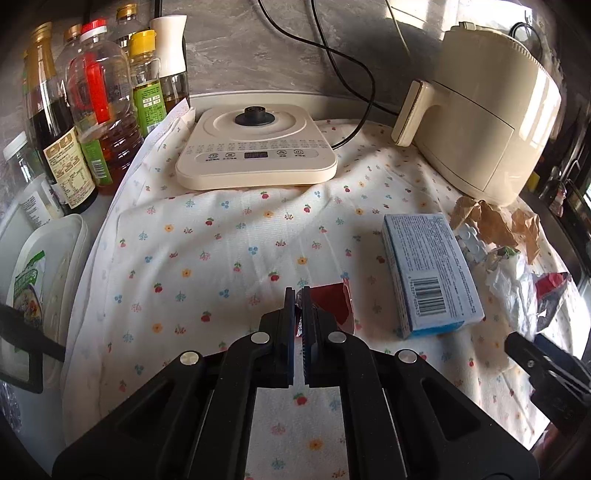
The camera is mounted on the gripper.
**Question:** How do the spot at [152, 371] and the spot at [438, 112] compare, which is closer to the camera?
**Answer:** the spot at [152, 371]

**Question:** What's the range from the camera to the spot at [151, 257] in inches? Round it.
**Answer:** about 6 inches

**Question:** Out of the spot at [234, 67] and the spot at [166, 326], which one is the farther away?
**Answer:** the spot at [234, 67]

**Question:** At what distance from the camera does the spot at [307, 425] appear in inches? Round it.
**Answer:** about 4 inches

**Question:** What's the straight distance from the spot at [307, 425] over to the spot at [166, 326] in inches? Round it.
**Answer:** about 4 inches

